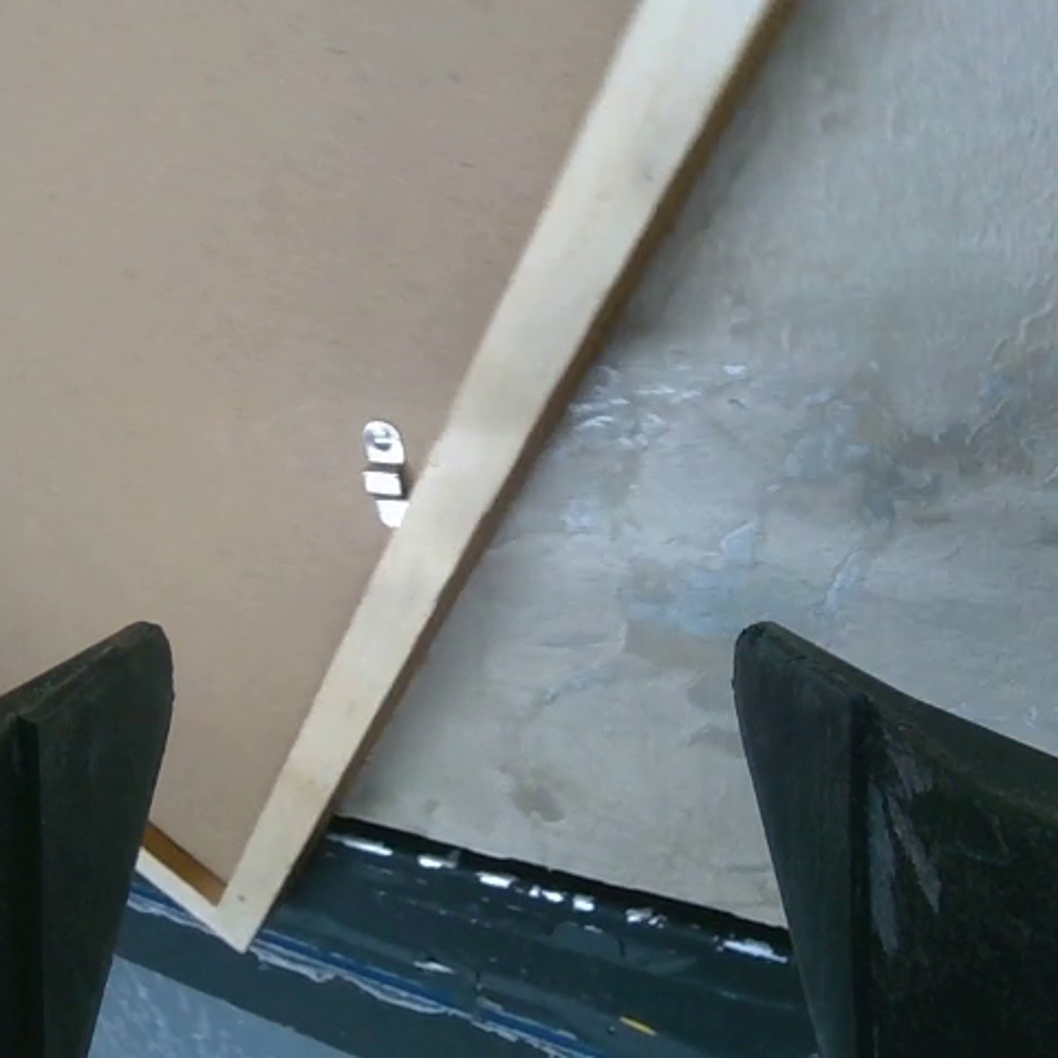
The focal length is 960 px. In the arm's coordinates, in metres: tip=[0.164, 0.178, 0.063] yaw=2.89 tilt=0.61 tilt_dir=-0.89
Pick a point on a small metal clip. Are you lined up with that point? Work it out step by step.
Small metal clip: pixel (384, 474)
Where the gripper would land if lowered vertically: (580, 507)
Offset right in the image ≈ -0.043 m
Offset up in the image ≈ -0.003 m
Image right, in the arm's axes = (cos(yaw), sin(yaw)) = (cos(2.89), sin(2.89)) = (-0.969, 0.249)
Image up, in the arm's axes = (-sin(yaw), cos(yaw)) = (-0.249, -0.969)
Move = offset right × image right + offset up × image up = -0.043 × (-0.969, 0.249) + (-0.003) × (-0.249, -0.969) = (0.042, -0.008) m
Goal = tip + move = (0.164, 0.178) + (0.042, -0.008) = (0.206, 0.170) m
Length of the move = √(0.042² + (-0.008)²) = 0.043 m
Lined up (within 0.02 m)? 0.043 ≥ 0.02, so no
